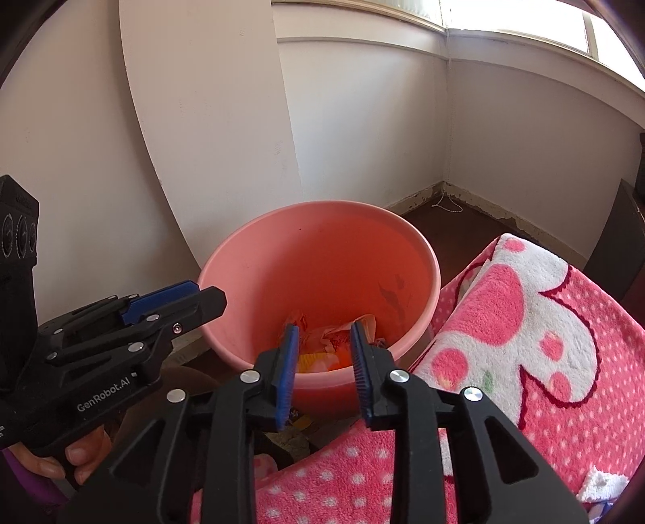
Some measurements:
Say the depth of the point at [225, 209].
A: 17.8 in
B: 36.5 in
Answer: A
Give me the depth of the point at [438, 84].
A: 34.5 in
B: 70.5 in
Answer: A
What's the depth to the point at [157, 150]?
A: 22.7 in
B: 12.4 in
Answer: B
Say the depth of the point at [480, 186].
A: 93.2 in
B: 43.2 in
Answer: B
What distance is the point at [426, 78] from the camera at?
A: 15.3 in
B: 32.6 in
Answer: B
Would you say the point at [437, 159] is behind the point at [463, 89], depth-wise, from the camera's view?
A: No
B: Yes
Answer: B
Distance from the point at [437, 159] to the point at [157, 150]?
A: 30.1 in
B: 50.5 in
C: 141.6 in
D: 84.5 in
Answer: B
